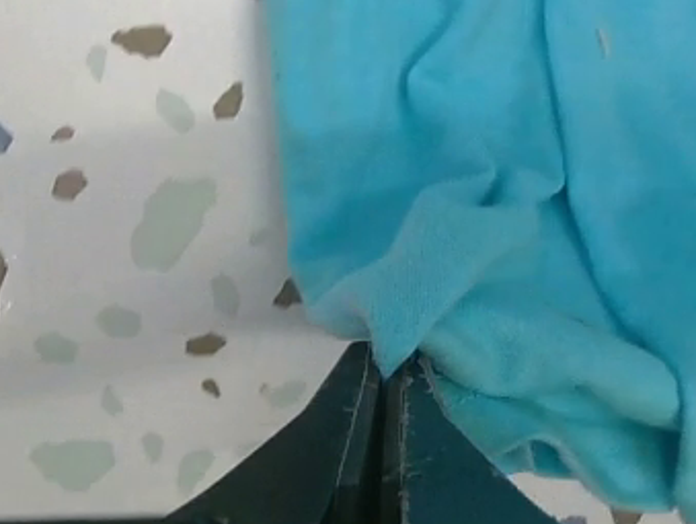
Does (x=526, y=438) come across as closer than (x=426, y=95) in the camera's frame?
Yes

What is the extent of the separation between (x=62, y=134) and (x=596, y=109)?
0.141 meters

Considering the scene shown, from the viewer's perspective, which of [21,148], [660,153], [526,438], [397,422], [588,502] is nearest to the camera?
[397,422]

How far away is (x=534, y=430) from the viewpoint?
0.536ft

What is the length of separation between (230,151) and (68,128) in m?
0.039

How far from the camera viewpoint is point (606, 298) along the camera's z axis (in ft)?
0.657

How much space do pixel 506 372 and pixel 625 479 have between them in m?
0.048

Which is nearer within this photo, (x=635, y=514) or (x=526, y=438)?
(x=526, y=438)

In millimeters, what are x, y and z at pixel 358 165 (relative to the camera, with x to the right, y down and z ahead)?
(3, -25, 209)

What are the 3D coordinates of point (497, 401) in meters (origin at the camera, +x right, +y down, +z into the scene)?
(0.030, 0.028, 0.158)

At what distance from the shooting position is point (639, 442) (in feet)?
0.569

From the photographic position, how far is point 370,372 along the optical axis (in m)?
0.128

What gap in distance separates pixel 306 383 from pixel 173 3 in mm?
107

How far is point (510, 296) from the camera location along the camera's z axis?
0.497ft

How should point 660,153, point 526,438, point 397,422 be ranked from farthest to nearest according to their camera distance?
point 660,153 > point 526,438 > point 397,422

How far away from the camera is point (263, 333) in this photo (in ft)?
0.734

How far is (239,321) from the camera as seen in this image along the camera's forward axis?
0.726 feet

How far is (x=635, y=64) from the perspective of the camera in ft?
0.733

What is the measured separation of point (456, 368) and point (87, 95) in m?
0.115

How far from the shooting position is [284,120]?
204 millimetres

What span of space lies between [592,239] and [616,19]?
6.4cm

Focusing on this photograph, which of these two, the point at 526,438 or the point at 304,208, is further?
the point at 304,208

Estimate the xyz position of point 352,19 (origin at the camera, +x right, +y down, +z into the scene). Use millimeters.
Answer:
(1, -62, 203)
